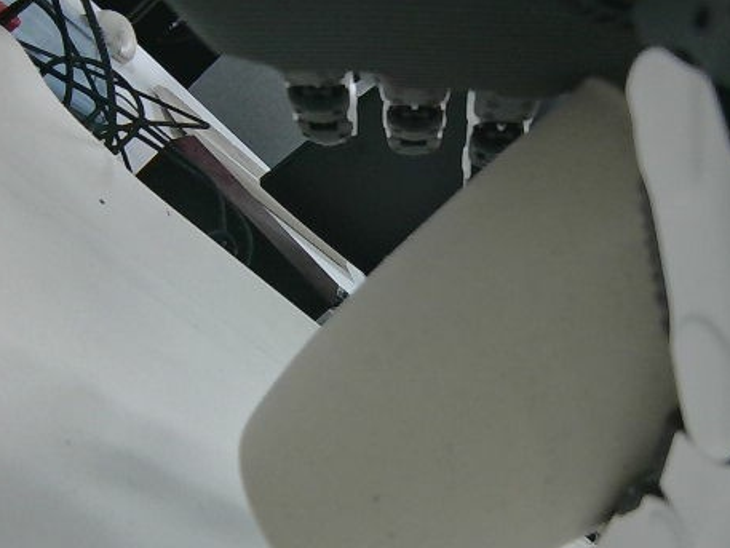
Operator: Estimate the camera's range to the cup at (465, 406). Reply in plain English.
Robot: That's 11.3 centimetres.
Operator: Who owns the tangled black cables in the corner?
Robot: I can't tell from the photo who owns the cables.
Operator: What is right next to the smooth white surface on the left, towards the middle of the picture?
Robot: A smooth beige object
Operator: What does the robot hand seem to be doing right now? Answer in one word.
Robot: Grasping
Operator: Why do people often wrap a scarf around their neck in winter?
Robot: A scarf helps keep the neck warm by trapping body heat and blocking cold wind.
